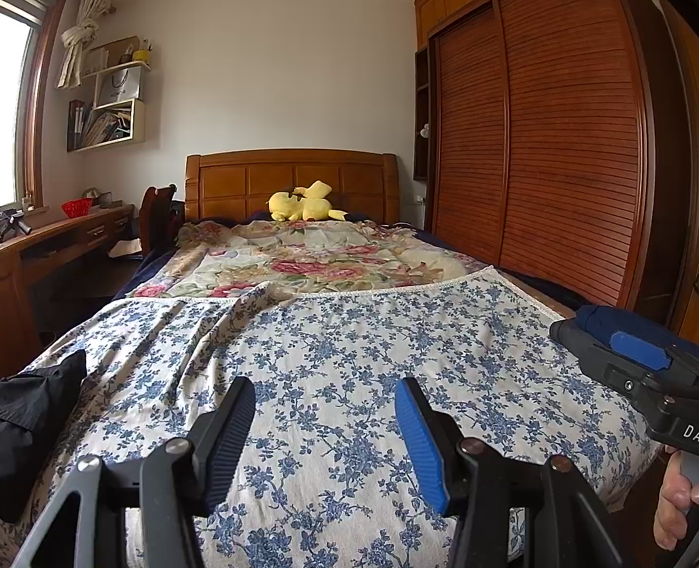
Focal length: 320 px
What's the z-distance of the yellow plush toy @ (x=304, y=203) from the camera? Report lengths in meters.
It's 1.892 metres away.

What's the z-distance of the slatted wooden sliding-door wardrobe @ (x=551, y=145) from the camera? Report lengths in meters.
It's 0.936 metres away.

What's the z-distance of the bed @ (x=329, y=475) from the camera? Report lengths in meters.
It's 0.335 metres away.

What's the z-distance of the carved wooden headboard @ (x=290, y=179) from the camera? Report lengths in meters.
It's 1.987 metres away.

